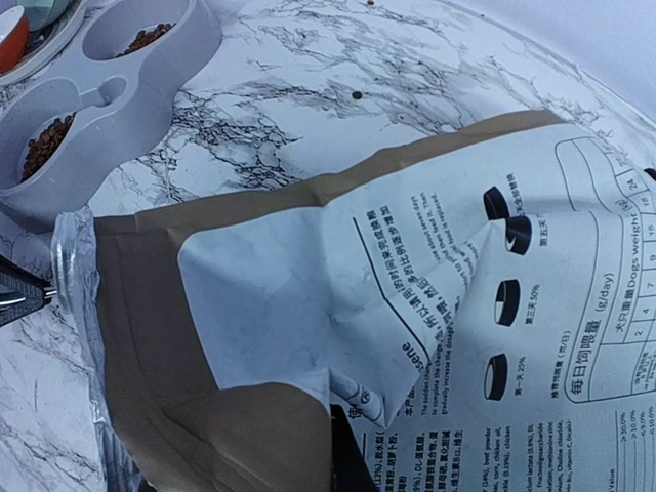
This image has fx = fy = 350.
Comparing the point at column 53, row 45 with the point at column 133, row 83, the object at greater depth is the point at column 53, row 45.
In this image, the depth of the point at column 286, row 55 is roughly 316 millimetres.
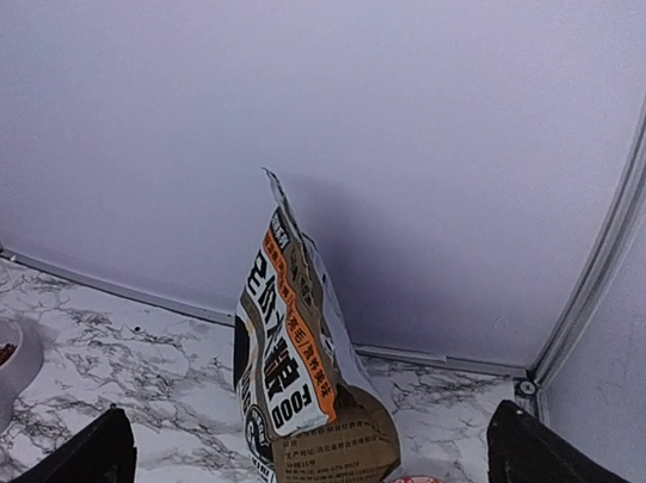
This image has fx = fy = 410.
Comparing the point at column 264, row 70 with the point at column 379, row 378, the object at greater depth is the point at column 379, row 378.
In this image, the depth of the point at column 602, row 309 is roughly 475 millimetres.
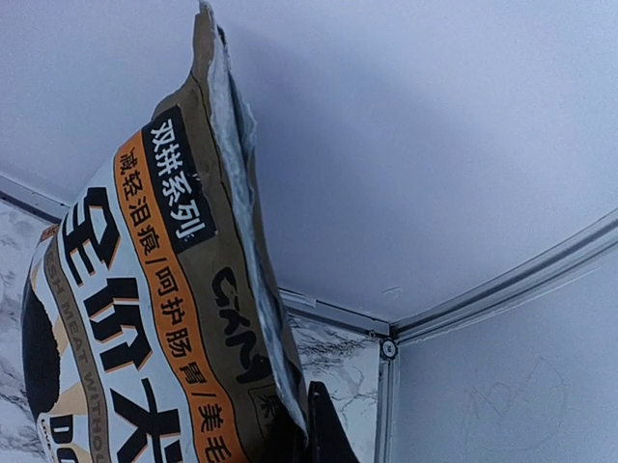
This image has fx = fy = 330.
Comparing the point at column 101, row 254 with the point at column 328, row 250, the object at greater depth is the point at column 328, row 250.
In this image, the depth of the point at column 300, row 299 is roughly 451 millimetres.
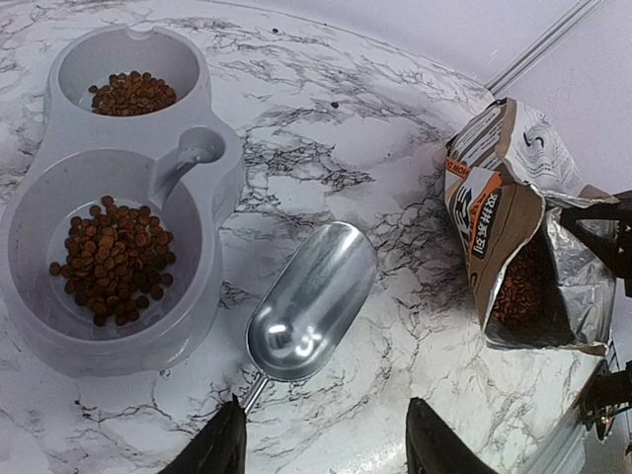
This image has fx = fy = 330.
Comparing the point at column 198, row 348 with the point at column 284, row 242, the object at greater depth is the point at column 284, row 242.
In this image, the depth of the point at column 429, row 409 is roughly 82 millimetres.
